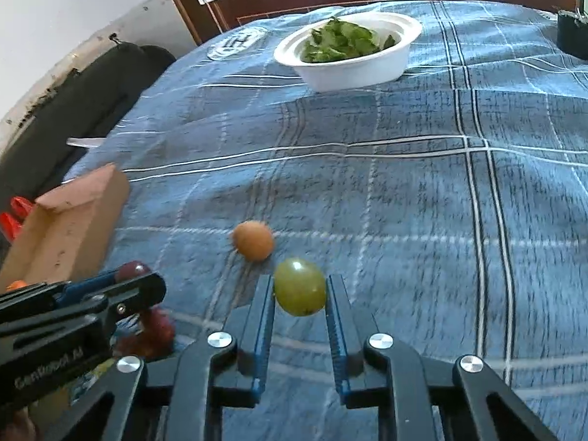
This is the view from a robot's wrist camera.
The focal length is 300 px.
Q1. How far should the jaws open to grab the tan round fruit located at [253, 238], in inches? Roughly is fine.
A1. Around 1 in, I'd say.

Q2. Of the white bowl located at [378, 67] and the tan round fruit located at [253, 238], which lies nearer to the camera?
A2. That's the tan round fruit.

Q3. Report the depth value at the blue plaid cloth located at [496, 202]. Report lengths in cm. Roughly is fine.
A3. The depth is 15 cm.

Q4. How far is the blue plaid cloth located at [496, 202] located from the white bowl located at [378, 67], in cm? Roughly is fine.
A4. Around 15 cm.

